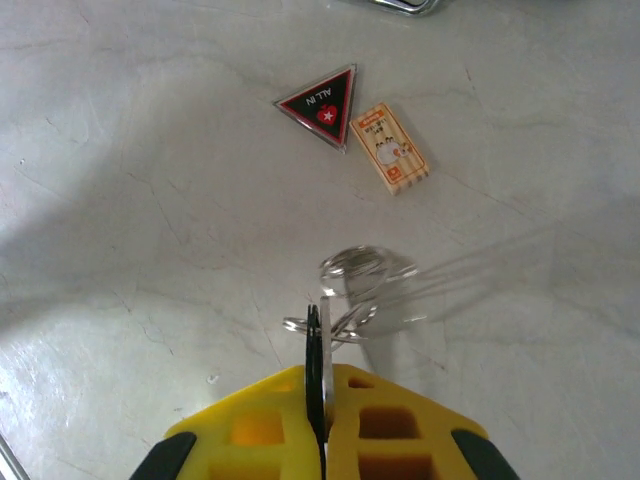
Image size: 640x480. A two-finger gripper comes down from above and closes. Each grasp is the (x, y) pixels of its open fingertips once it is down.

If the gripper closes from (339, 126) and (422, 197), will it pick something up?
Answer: Yes

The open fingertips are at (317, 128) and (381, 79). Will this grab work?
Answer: No

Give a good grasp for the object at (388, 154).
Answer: [[357, 170], [422, 131]]

